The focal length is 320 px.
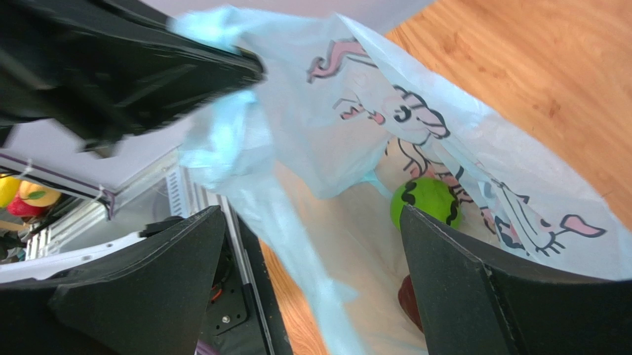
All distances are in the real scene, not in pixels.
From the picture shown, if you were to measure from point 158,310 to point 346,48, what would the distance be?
18.0 centimetres

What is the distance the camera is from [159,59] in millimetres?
162

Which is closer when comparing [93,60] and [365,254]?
[93,60]

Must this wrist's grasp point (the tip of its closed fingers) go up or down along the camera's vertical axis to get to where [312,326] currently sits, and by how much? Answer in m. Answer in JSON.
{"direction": "down", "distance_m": 0.191}

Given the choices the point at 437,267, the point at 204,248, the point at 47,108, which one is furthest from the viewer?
the point at 47,108

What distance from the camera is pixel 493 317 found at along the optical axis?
0.071 metres

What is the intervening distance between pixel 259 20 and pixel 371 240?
34.5cm

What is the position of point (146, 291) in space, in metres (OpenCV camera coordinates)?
(-0.043, 0.030, 0.082)

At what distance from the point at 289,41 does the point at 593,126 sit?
408 millimetres

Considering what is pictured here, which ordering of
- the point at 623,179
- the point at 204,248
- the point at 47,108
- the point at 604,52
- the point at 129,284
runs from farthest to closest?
the point at 604,52 > the point at 623,179 > the point at 47,108 > the point at 204,248 > the point at 129,284

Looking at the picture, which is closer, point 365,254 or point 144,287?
point 144,287

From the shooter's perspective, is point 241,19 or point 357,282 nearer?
point 241,19

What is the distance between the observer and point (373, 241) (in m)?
0.448

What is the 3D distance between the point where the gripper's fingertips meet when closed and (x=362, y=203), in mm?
333

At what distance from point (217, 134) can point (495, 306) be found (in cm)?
16.4

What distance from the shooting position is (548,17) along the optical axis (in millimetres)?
462

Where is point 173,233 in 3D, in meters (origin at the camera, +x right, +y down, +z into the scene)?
(-0.047, 0.019, 0.108)

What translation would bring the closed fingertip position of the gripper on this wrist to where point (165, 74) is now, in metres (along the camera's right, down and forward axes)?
(-0.078, -0.072, 0.020)

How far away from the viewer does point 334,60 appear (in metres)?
0.214

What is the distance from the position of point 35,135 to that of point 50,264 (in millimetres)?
322

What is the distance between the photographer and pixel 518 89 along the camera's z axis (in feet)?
1.449

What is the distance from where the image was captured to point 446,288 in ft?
0.315

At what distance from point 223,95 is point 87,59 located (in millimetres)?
68

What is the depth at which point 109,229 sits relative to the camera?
701 mm

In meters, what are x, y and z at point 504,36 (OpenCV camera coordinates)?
(0.294, -0.214, 0.481)

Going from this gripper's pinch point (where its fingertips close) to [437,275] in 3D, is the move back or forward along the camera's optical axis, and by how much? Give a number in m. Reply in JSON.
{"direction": "back", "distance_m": 0.047}

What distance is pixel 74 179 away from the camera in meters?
0.670
